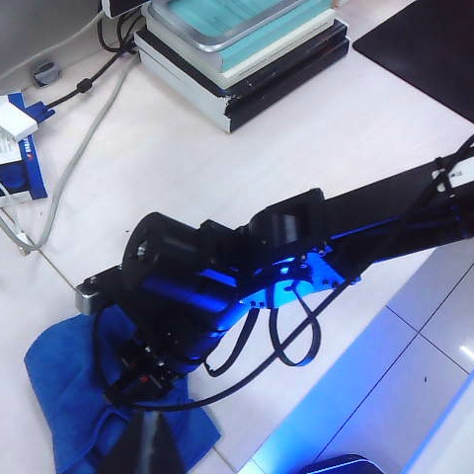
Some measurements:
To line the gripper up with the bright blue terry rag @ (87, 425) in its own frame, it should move 9.3 centimetres left and 28.3 centimetres down.
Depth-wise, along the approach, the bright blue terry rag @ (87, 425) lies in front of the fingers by 22.2 centimetres.
